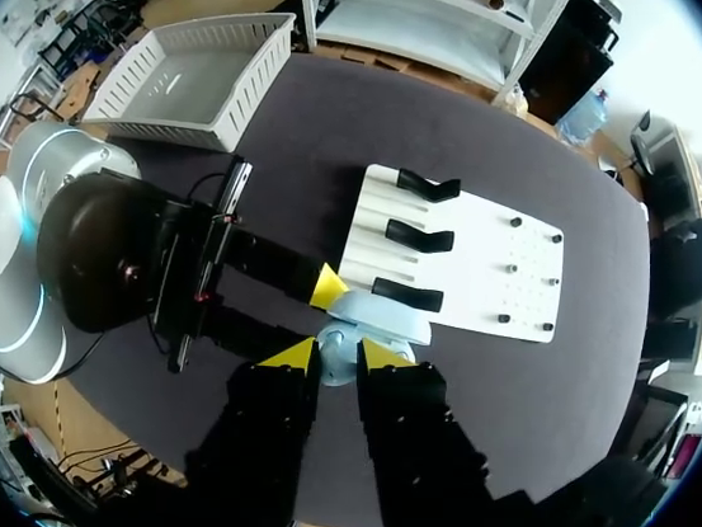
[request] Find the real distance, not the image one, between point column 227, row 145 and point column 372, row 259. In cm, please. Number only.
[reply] 22.5
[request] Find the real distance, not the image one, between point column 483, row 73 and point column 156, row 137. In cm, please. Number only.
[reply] 153.0
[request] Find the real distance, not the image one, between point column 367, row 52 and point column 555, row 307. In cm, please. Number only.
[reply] 153.9
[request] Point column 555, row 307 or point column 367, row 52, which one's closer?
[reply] point column 555, row 307
